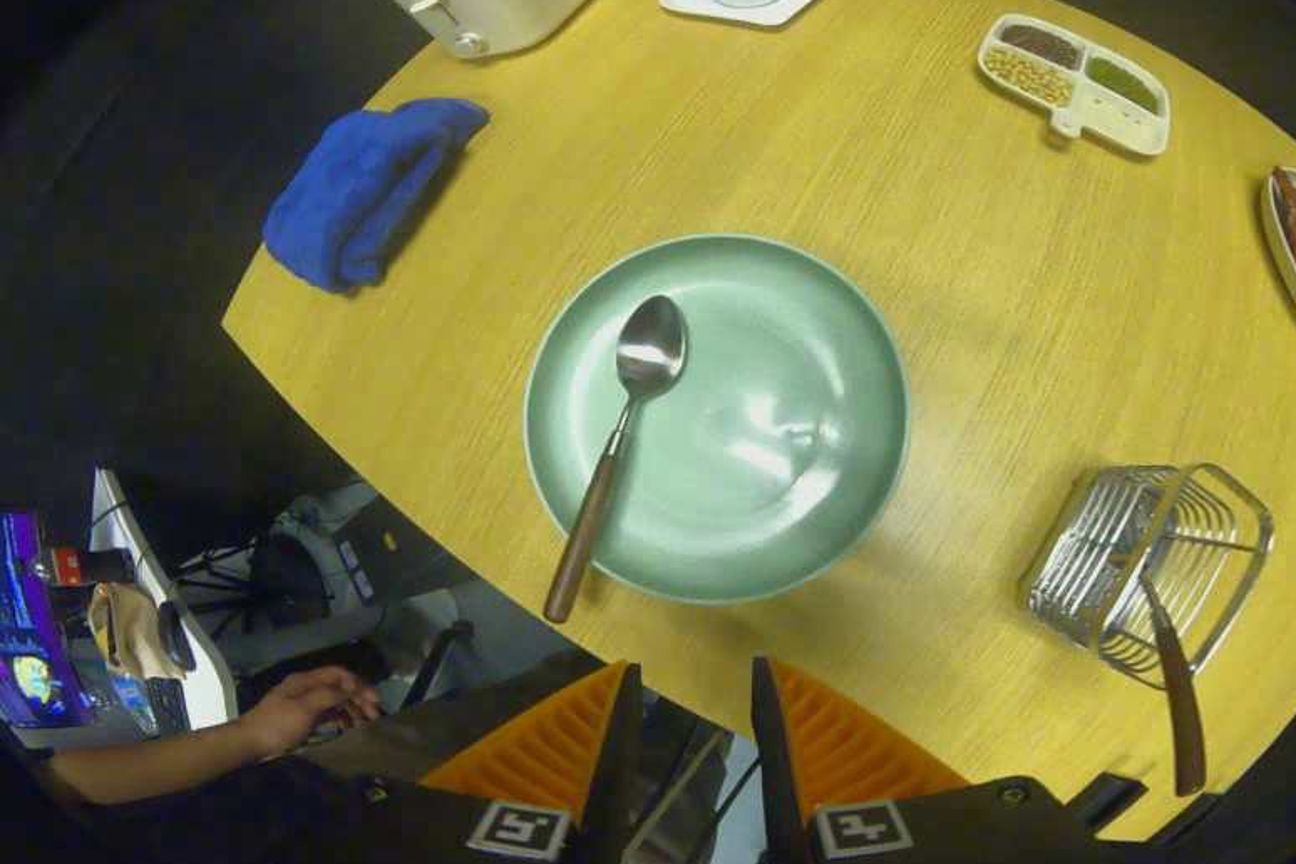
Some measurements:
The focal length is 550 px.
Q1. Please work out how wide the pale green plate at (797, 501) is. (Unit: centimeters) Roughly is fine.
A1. Probably around 20cm.

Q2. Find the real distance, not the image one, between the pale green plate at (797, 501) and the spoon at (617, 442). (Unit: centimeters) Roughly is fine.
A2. The distance is about 10cm.

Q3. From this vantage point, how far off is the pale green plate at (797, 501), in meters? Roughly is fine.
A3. The depth is 0.28m.

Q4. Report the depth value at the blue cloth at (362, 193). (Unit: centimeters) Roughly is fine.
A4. Its depth is about 29cm.

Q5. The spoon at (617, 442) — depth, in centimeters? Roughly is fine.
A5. I'd say 29cm.

